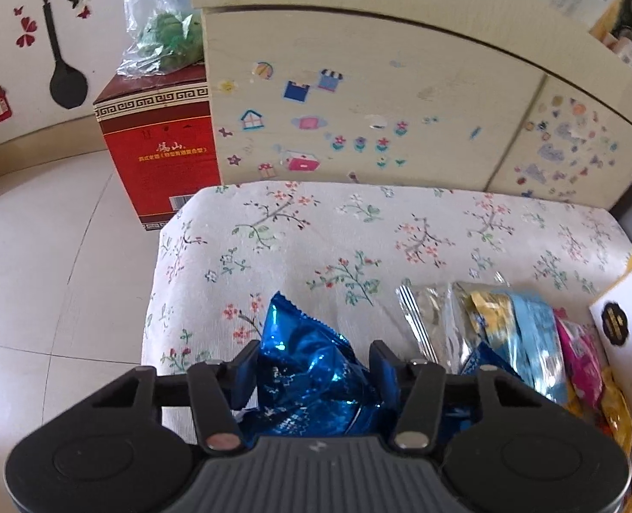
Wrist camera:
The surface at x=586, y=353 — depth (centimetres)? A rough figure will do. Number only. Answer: 15
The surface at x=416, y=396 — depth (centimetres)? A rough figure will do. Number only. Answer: 8
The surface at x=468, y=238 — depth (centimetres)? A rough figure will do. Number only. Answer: 26
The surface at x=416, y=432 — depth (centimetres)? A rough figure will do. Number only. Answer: 6
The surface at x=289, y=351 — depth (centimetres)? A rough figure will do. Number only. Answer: 12
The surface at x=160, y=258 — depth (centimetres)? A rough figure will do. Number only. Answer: 27
